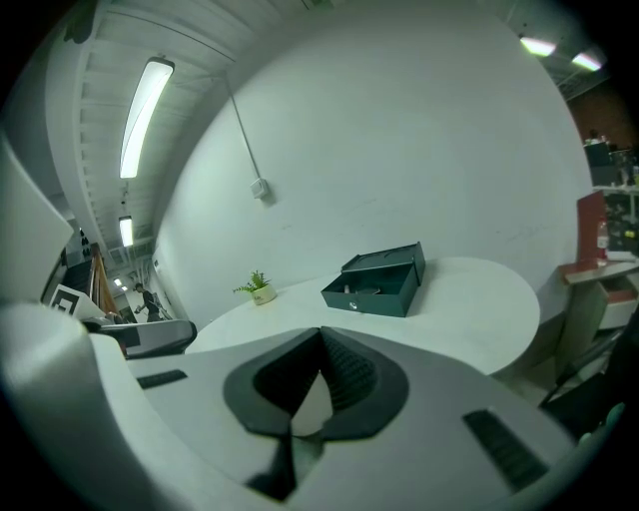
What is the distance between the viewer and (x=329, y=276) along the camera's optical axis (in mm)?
735

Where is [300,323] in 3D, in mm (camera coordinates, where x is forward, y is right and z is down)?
(419, -58, 206)

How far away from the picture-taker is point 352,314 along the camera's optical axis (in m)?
0.362

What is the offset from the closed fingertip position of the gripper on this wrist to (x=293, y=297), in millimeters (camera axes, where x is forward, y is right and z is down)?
(552, -114, 145)

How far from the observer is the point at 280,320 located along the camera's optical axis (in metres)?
0.484

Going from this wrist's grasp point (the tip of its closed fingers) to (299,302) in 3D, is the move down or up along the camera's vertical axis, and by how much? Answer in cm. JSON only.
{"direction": "down", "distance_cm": 14.1}

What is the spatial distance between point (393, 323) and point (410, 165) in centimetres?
58.6

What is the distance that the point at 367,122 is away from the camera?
1.657ft

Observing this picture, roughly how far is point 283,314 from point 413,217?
640 mm

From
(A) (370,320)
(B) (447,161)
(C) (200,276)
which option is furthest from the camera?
(C) (200,276)

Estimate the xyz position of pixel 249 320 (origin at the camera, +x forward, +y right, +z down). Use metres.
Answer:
(0.573, -0.299, 0.283)

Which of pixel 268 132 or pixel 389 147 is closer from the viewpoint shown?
pixel 389 147

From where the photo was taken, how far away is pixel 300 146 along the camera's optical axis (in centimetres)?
64.8

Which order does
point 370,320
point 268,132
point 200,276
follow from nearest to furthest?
point 370,320, point 268,132, point 200,276

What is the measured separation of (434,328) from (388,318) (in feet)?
0.322

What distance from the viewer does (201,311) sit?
5.867 feet

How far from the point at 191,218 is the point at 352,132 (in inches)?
62.99

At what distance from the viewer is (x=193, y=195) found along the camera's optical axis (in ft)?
3.681

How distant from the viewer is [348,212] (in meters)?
0.652

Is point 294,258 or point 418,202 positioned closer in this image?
point 418,202

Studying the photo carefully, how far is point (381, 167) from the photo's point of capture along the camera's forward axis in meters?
0.544

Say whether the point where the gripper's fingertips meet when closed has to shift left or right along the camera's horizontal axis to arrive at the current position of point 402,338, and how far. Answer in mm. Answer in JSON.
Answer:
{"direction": "right", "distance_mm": 153}

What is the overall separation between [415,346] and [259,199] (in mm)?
938

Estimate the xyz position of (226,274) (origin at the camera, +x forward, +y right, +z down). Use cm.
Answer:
(117.5, -80.9, 18.1)

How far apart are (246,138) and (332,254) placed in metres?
0.894

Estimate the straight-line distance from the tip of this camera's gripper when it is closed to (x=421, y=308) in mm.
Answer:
283

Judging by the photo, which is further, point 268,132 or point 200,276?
point 200,276
